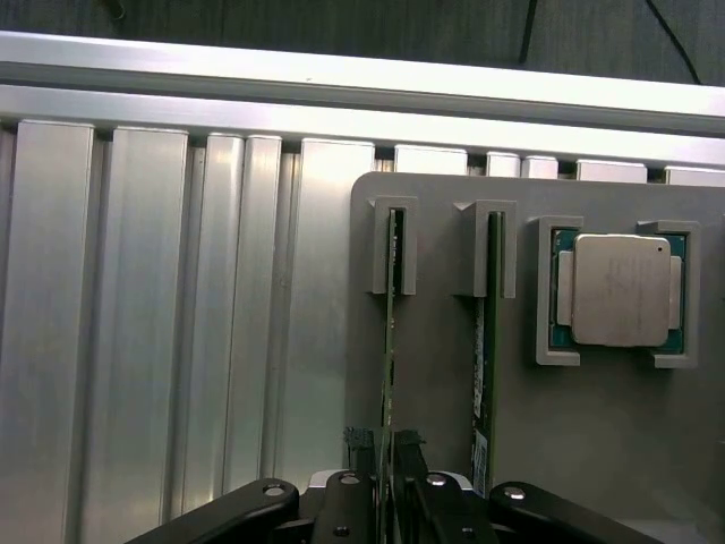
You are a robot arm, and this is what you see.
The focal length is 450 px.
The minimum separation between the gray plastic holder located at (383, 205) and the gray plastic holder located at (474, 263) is 2 centimetres.
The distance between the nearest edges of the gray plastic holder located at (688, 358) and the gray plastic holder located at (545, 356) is 3 centimetres.
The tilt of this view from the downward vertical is 3 deg.
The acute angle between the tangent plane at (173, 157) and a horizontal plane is 0 deg.
